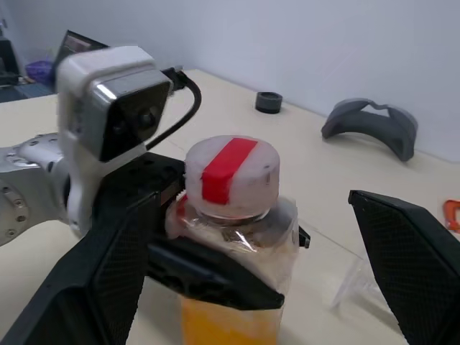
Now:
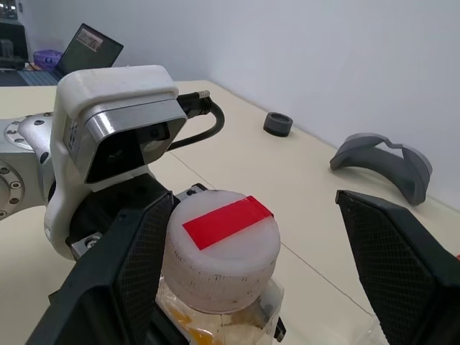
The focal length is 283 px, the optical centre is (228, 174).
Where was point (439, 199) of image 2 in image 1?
[427, 151]
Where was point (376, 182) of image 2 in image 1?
[368, 144]
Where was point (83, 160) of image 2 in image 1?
moved
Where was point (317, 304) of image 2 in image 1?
[314, 255]
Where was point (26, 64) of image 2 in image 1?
[20, 78]
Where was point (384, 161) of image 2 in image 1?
[372, 123]
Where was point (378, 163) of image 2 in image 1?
[367, 126]
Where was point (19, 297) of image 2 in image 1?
hidden
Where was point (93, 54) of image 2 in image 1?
hidden
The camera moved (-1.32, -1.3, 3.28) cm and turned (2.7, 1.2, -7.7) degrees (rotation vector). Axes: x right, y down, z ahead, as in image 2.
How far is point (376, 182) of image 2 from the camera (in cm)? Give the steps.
In image 1: (368, 144)
Lens distortion: small
Corrected for the turn = (368, 144) rotated by (-2.7, -1.2, 7.7) degrees = (362, 176)
Parallax in x = 362 − 376 = -14 px
Pixels from centre = 362 − 228 = 134 px
Depth = (focal length × move right − pixels from centre × move ahead) ÷ parallax = (283 × (-1.32) − 134 × 3.28) ÷ (-14) = (-373.56 − 439.52) ÷ (-14) = -813.08 ÷ (-14) = 58.1 cm
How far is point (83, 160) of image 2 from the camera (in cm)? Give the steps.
In image 1: it moved, so can't triangulate
Depth ≈ 11.1 cm
